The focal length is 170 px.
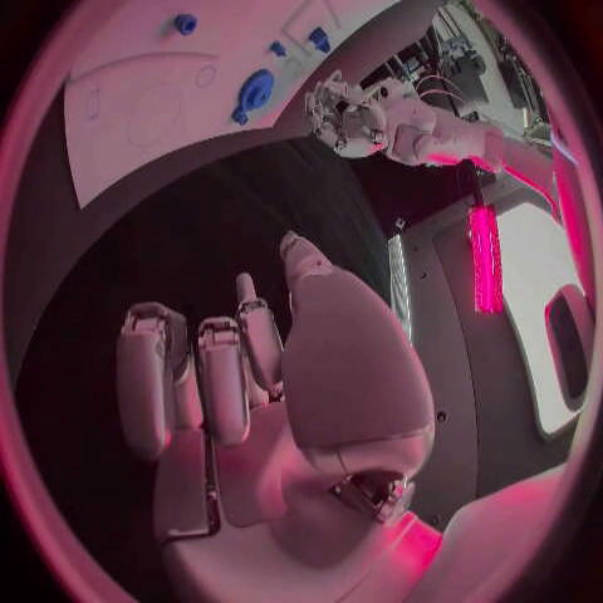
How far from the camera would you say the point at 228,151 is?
0.922 ft

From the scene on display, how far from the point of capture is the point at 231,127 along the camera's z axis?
21.5cm

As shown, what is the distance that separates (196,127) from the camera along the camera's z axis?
154 mm
